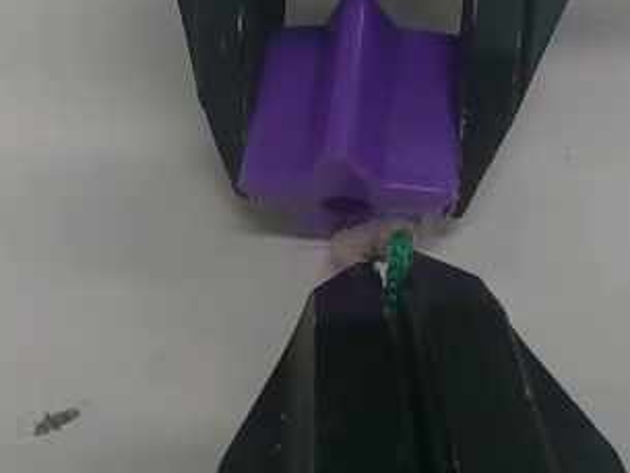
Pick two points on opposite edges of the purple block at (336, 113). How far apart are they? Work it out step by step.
Actual size ~ 3.1 cm
Edge pixels: (255, 113), (453, 113)
Apparent size = 453 - 255 = 198 px
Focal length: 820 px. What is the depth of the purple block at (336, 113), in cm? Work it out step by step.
Depth = focal length * actual size / apparent size = 820 * 3.1 / 198 = 12.8 cm
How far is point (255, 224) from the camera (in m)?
0.146
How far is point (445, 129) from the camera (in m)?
0.127
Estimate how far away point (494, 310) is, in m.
0.076
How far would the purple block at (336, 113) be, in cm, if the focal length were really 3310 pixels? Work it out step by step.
Depth = focal length * actual size / apparent size = 3310 * 3.1 / 198 = 51.8 cm
